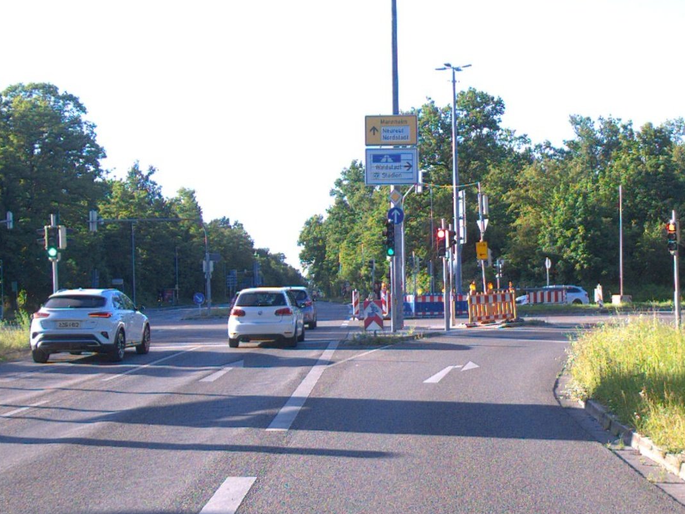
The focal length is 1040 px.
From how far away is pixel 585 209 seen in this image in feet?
259

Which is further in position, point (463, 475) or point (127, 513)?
point (463, 475)

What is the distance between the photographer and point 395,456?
971 centimetres

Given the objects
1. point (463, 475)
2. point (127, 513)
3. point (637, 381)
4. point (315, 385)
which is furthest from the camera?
point (315, 385)

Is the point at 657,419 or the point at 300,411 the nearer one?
the point at 657,419

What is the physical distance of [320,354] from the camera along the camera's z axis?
23885 mm

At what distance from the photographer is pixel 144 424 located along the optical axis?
12370 mm

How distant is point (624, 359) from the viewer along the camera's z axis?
14667mm

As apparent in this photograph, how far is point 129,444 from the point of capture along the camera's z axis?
35.2ft

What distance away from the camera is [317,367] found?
20238 mm

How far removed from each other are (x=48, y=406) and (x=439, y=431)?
5.76 meters

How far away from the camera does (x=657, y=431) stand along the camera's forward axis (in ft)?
32.8

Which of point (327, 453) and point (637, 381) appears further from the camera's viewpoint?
point (637, 381)

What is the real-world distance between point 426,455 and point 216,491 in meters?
2.35

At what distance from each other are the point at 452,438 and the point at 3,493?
4.52 meters

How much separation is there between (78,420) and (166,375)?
6341 mm

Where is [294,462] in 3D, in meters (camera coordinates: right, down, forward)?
(-0.44, 1.78, 9.48)

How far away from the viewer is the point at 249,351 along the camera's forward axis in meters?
25.2

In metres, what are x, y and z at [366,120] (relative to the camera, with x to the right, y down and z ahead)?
(0.84, -4.39, 35.49)

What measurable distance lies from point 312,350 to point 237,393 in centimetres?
968

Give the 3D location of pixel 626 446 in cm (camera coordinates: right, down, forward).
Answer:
(281, 179, 1009)

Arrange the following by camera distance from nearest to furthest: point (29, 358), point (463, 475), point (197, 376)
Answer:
1. point (463, 475)
2. point (197, 376)
3. point (29, 358)

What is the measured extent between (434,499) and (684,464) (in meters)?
2.43
